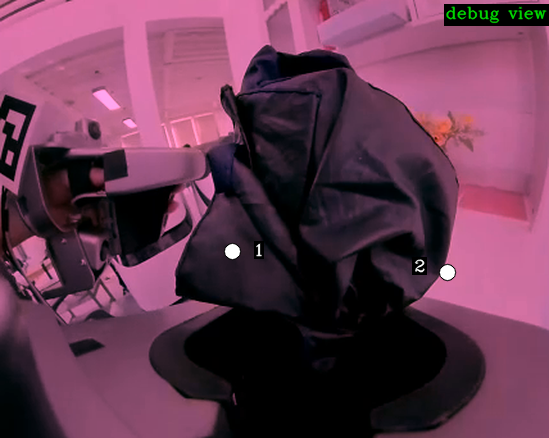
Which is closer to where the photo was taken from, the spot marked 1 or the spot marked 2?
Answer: the spot marked 1
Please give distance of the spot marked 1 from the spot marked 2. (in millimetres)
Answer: 387 mm
